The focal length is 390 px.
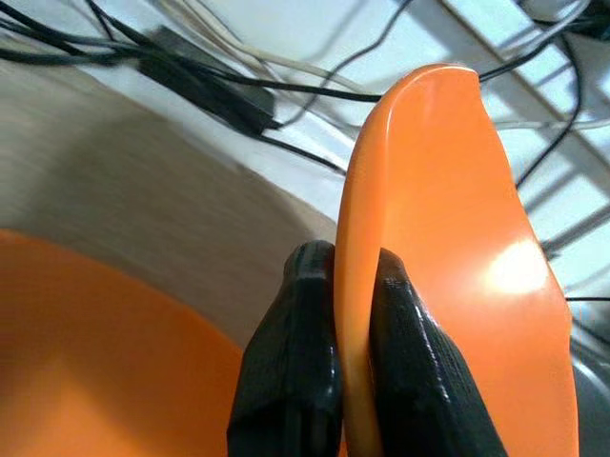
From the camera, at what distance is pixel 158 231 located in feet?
0.776

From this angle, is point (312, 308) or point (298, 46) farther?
point (298, 46)

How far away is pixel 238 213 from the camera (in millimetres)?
301

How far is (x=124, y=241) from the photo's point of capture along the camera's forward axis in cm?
21.6

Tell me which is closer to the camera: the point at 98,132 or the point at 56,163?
the point at 56,163

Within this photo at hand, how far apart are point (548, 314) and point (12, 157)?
0.304 metres

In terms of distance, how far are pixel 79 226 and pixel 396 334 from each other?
19.9 centimetres

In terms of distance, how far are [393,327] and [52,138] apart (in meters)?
0.254

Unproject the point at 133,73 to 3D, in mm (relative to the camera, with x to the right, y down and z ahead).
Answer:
(-158, -142, 342)

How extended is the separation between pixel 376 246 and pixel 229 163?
0.290 meters

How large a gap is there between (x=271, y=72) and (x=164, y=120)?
0.133 metres

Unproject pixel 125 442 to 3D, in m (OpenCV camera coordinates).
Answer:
(-0.070, 0.080, 0.144)

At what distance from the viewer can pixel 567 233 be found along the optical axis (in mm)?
498

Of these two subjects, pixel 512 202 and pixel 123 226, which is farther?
pixel 123 226

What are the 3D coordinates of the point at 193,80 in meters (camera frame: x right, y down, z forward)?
(-0.108, -0.142, 0.359)

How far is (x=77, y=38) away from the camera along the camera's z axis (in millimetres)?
285

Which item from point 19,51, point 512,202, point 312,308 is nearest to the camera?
point 312,308

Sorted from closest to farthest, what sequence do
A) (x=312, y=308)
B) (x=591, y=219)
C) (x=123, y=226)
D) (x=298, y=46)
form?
(x=312, y=308) < (x=123, y=226) < (x=298, y=46) < (x=591, y=219)

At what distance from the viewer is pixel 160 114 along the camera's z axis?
0.327 meters

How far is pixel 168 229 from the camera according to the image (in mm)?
243

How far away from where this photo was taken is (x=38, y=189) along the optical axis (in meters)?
0.204

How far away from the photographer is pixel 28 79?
256mm

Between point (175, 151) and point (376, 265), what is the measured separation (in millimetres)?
272
